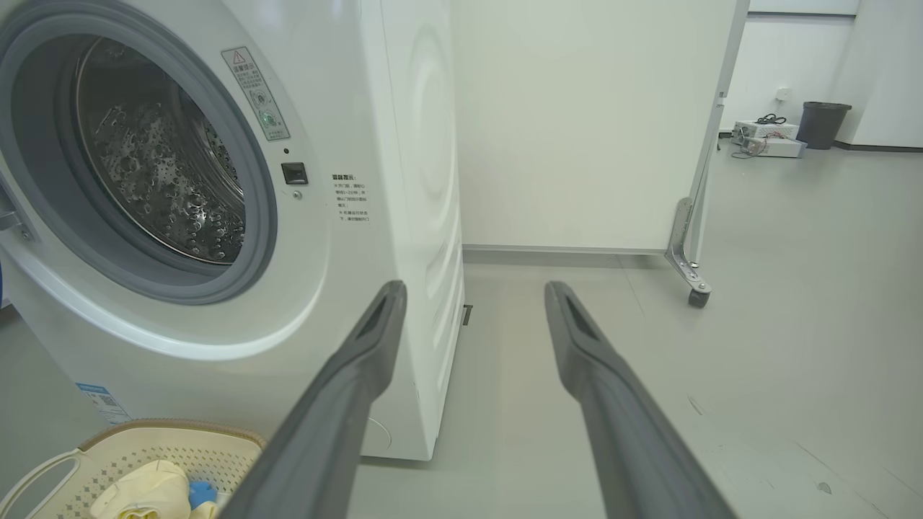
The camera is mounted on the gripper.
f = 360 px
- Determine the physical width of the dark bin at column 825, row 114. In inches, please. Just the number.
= 8.9
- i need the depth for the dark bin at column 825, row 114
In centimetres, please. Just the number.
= 215.8
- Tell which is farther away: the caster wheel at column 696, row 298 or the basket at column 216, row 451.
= caster wheel
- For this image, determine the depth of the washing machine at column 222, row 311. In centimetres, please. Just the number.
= 45.4
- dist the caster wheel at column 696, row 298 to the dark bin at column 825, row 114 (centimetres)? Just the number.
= 242.5
